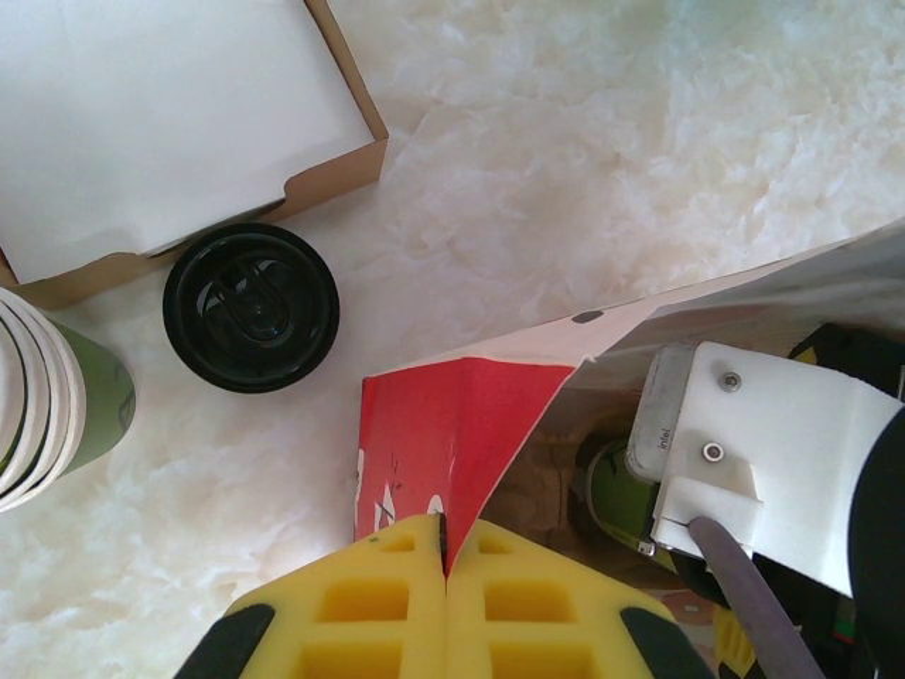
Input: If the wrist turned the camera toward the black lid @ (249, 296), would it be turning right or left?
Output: left
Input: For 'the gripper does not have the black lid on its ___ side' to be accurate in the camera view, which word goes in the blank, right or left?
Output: right
